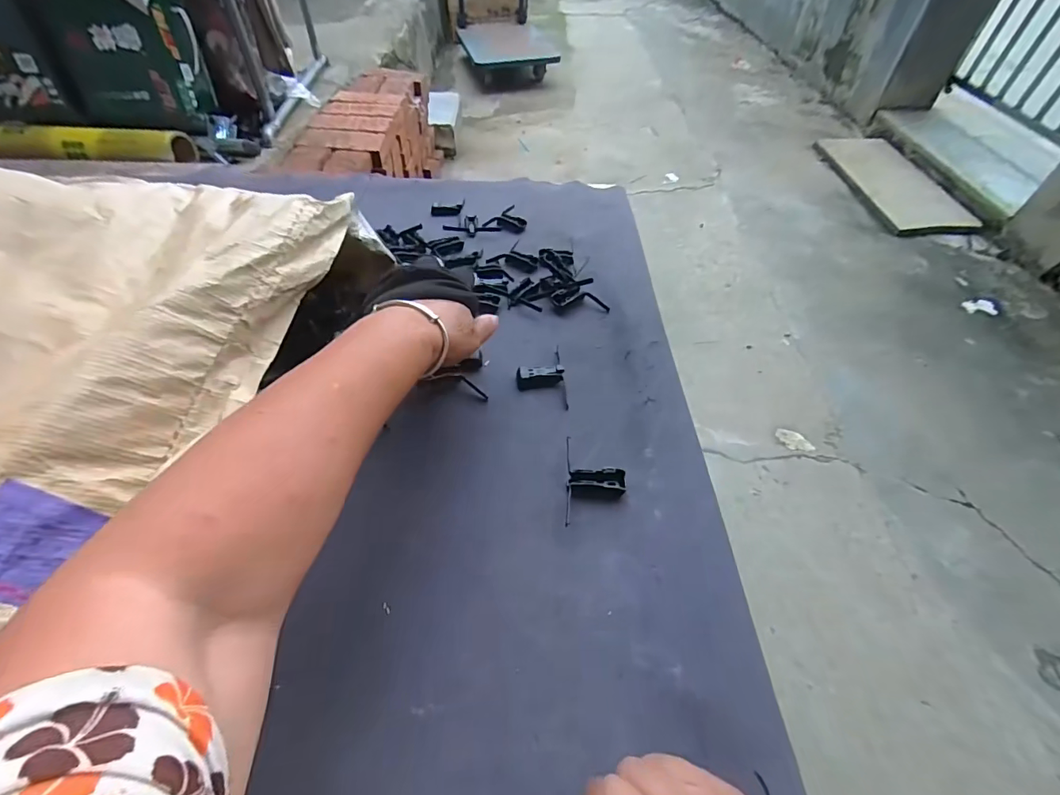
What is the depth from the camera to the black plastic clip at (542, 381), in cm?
46.7
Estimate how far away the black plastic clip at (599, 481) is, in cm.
38.3
